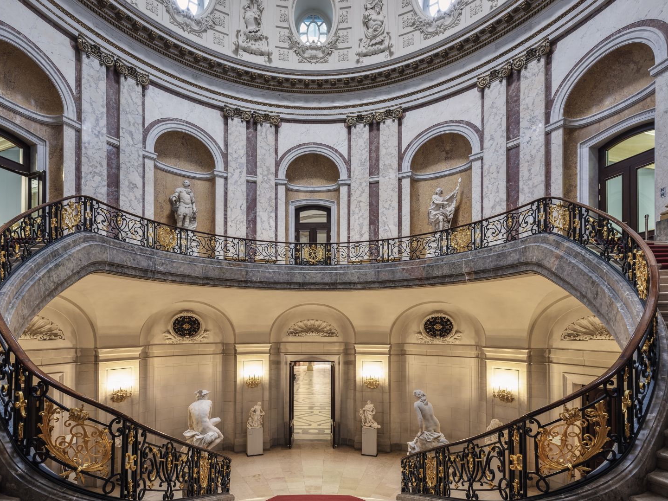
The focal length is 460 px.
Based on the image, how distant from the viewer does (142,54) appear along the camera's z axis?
42.7ft

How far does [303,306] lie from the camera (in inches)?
513

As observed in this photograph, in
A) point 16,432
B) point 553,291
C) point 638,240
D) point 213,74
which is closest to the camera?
point 16,432

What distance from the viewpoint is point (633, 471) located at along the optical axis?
350 cm

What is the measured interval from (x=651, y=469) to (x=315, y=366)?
28961 mm

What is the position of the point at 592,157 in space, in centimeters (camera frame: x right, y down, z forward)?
(617, -222, 1144)

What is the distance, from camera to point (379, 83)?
15161 millimetres

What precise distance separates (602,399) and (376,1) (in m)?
15.1

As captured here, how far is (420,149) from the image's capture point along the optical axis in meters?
14.7

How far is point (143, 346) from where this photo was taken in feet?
38.2

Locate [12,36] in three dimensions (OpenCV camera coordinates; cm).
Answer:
(-723, -480, 1013)

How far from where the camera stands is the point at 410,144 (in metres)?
14.6

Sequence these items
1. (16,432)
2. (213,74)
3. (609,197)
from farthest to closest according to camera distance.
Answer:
(213,74), (609,197), (16,432)

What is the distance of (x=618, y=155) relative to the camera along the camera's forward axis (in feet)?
37.6

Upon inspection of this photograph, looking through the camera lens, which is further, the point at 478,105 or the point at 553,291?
the point at 478,105

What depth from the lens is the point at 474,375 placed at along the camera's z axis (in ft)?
39.7

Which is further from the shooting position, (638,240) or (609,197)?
(609,197)

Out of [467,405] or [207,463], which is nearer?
[207,463]

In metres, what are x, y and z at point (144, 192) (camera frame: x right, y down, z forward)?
(-5.31, -1.61, 12.75)

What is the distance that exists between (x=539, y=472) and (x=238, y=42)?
49.0 feet

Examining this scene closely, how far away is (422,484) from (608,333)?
16.9ft

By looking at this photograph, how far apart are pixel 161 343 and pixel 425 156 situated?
9.57 m

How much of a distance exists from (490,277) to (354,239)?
671cm
